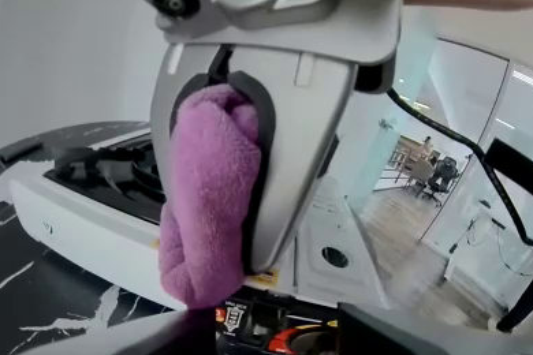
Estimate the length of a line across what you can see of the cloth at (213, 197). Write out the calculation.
Actual size ≈ 3.4 cm
Edge pixels: (167, 192), (250, 202)
Apparent size = √((250 - 167)² + (202 - 192)²) = 84 px
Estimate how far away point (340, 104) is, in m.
0.074
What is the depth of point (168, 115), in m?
0.106
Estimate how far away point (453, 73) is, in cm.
189.1
